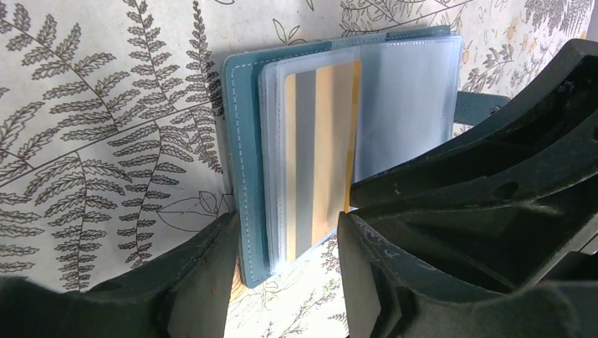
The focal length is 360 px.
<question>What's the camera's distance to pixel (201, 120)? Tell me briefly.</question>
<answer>Measured from the camera, pixel (201, 120) is 130 mm away.</answer>
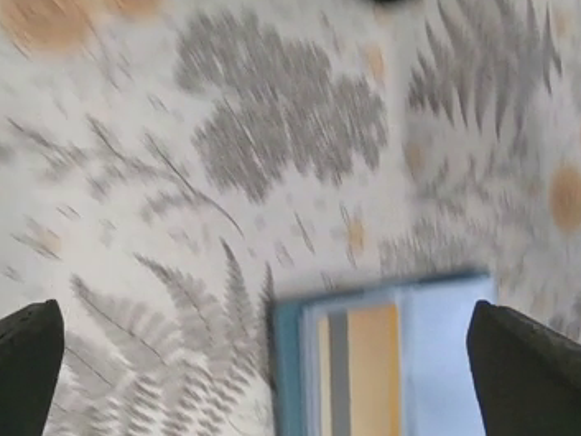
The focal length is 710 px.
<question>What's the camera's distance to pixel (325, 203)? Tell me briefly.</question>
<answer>Measured from the camera, pixel (325, 203) is 365 mm away.</answer>
